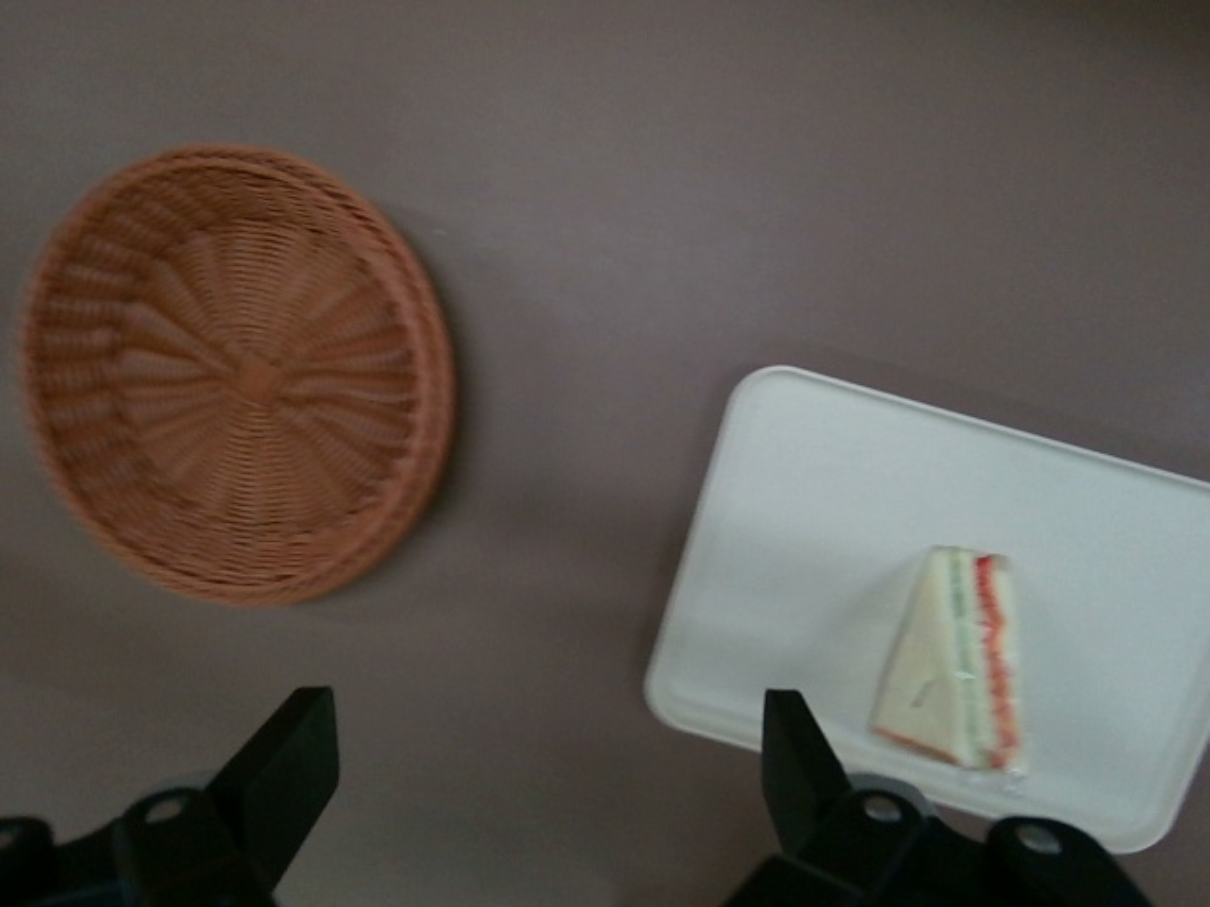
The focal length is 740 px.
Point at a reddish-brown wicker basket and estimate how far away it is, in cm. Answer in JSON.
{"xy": [235, 373], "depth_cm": 50.3}
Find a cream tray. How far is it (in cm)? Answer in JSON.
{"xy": [832, 548], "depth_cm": 50.4}
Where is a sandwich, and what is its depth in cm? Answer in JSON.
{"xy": [959, 660], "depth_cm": 45.9}
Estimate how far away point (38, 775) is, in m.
0.567
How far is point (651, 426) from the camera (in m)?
0.501
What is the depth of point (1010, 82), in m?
0.458
